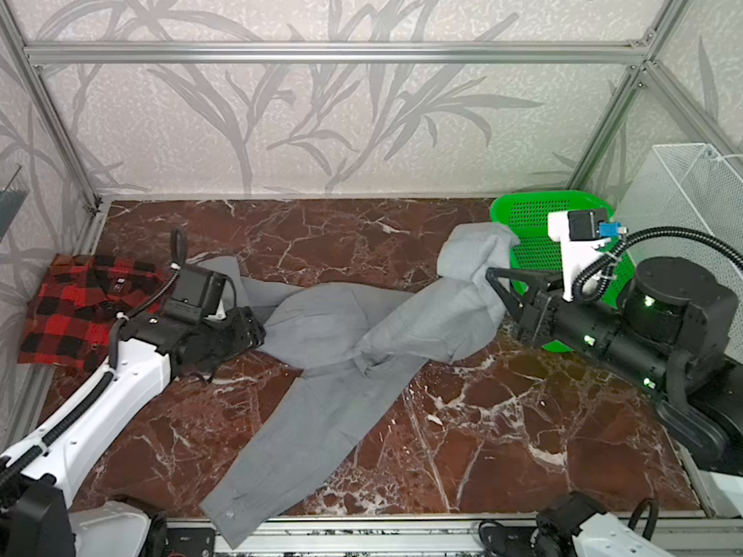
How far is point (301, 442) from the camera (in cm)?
87.1
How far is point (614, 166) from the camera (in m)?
1.12
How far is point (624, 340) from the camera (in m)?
0.47
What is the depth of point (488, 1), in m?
0.92
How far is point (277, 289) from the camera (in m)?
1.03
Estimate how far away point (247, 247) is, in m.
1.16
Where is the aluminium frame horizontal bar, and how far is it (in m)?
(33, 50), 0.964 m
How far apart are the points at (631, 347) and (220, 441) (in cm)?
66.0
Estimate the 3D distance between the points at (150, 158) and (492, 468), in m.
0.97
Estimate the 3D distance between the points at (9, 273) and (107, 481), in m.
0.44
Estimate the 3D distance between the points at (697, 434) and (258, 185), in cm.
101.9
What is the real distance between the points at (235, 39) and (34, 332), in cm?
67.9
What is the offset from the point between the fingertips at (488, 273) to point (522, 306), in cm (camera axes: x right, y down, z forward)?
2.2, 3.4, -4.4
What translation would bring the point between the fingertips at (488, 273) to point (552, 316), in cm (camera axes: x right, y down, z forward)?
3.3, 3.9, -8.8
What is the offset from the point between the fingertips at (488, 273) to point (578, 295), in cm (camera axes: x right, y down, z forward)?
4.9, 1.6, -10.8
